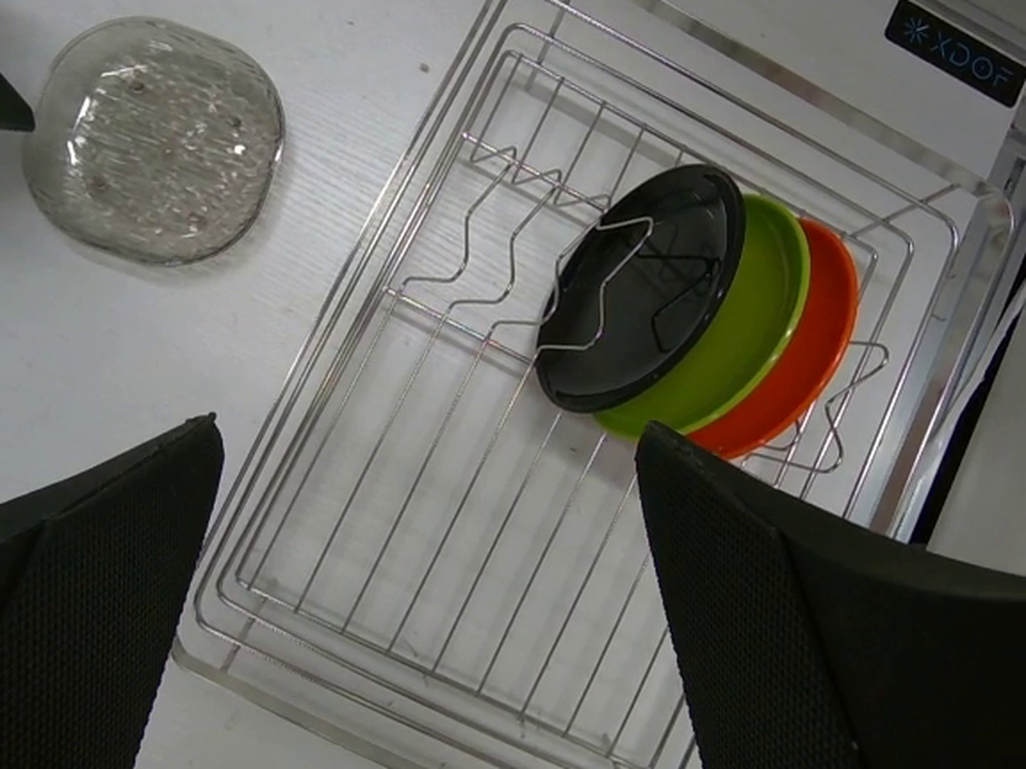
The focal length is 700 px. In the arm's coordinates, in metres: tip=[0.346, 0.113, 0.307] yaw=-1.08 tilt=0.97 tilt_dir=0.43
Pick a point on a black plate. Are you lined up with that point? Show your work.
Black plate: at (667, 292)
Spot straight below the gripper: (403, 419)
Error right in the image: about 0.131 m
Error up in the image: about 0.067 m
Image right, in the arm's axes = (cos(yaw), sin(yaw)) = (cos(-1.08), sin(-1.08)) = (0.471, -0.882)
Image up, in the arm's axes = (-sin(yaw), cos(yaw)) = (0.882, 0.471)
Move = error right * image right + error up * image up = 0.131 * (0.471, -0.882) + 0.067 * (0.882, 0.471) = (0.121, -0.084) m
New position = tip + move = (0.346, 0.113) + (0.121, -0.084) = (0.467, 0.029) m
Length of the move = sqrt(0.121^2 + (-0.084)^2) = 0.147 m
Lined up (within 0.02 m)? 0.147 >= 0.02, so no
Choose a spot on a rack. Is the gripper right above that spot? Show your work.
Rack: at (426, 586)
Spot straight below the gripper: (403, 419)
Error right in the image: about 0.017 m
Error up in the image: about -0.104 m
Image right, in the arm's axes = (cos(yaw), sin(yaw)) = (cos(-1.08), sin(-1.08)) = (0.471, -0.882)
Image up, in the arm's axes = (-sin(yaw), cos(yaw)) = (0.882, 0.471)
Move = error right * image right + error up * image up = 0.017 * (0.471, -0.882) + (-0.104) * (0.882, 0.471) = (-0.084, -0.064) m
New position = tip + move = (0.346, 0.113) + (-0.084, -0.064) = (0.262, 0.049) m
Length of the move = sqrt((-0.084)^2 + (-0.064)^2) = 0.106 m
Lined up (within 0.02 m)? 0.106 >= 0.02, so no
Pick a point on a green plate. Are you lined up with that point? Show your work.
Green plate: at (750, 330)
Spot straight below the gripper: (403, 419)
Error right in the image: about 0.164 m
Error up in the image: about 0.046 m
Image right, in the arm's axes = (cos(yaw), sin(yaw)) = (cos(-1.08), sin(-1.08)) = (0.471, -0.882)
Image up, in the arm's axes = (-sin(yaw), cos(yaw)) = (0.882, 0.471)
Move = error right * image right + error up * image up = 0.164 * (0.471, -0.882) + 0.046 * (0.882, 0.471) = (0.118, -0.123) m
New position = tip + move = (0.346, 0.113) + (0.118, -0.123) = (0.464, -0.010) m
Length of the move = sqrt(0.118^2 + (-0.123)^2) = 0.170 m
Lined up (within 0.02 m)? 0.170 >= 0.02, so no
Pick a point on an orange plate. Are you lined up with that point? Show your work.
Orange plate: at (795, 383)
Spot straight below the gripper: (403, 419)
Error right in the image: about 0.179 m
Error up in the image: about 0.020 m
Image right, in the arm's axes = (cos(yaw), sin(yaw)) = (cos(-1.08), sin(-1.08)) = (0.471, -0.882)
Image up, in the arm's axes = (-sin(yaw), cos(yaw)) = (0.882, 0.471)
Move = error right * image right + error up * image up = 0.179 * (0.471, -0.882) + 0.020 * (0.882, 0.471) = (0.102, -0.148) m
New position = tip + move = (0.346, 0.113) + (0.102, -0.148) = (0.448, -0.035) m
Length of the move = sqrt(0.102^2 + (-0.148)^2) = 0.180 m
Lined up (within 0.02 m)? 0.180 >= 0.02, so no
